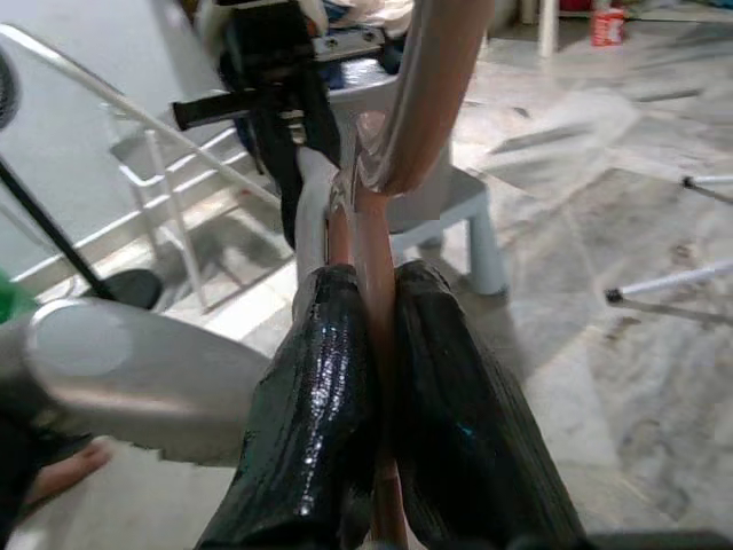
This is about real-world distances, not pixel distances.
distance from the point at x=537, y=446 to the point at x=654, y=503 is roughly 33.9in
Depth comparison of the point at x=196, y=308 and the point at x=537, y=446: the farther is the point at x=196, y=308.
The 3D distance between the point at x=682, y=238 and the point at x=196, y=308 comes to 49.7in.
